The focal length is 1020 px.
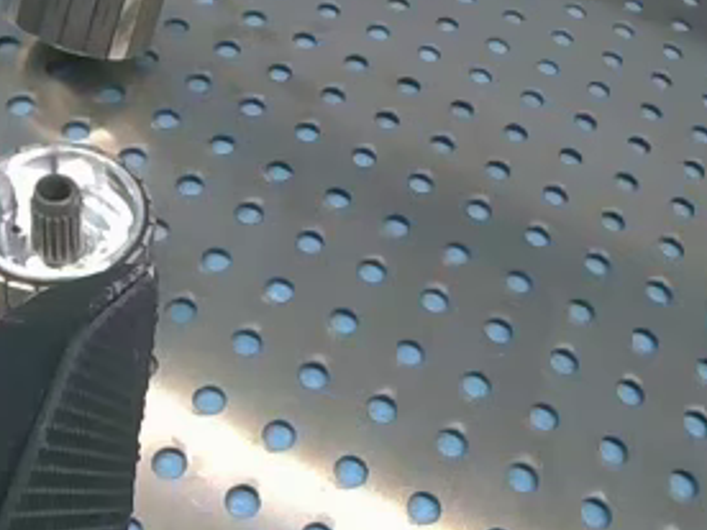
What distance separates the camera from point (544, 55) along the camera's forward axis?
1.058ft

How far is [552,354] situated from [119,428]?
0.180 m

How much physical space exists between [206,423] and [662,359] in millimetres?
117

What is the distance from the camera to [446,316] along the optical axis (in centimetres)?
25.2

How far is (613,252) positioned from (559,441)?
64 millimetres

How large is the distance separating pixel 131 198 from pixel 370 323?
6.5 centimetres

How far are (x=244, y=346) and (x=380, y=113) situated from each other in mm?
91

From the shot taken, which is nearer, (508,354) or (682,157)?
(508,354)

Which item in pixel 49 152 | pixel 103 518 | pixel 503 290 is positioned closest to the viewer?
pixel 103 518

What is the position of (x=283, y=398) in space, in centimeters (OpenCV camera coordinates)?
(-1.6, 2.9, 22.8)

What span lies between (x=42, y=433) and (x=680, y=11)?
1.083 ft

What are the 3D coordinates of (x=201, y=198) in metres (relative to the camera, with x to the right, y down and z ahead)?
(-0.039, -0.017, 0.256)

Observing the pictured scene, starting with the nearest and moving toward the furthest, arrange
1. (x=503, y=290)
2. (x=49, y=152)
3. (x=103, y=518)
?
(x=103, y=518) → (x=49, y=152) → (x=503, y=290)

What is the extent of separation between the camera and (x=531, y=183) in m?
0.289

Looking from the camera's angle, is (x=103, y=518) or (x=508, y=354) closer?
(x=103, y=518)

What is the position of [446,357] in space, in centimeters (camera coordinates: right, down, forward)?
(2.2, 2.1, 24.4)

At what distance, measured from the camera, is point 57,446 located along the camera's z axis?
0.238 feet

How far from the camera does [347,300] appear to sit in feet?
0.810

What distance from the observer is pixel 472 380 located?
24.4cm

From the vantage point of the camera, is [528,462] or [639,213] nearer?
[528,462]

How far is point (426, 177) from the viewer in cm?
28.1

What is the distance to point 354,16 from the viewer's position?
0.313 metres

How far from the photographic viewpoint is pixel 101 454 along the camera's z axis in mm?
83
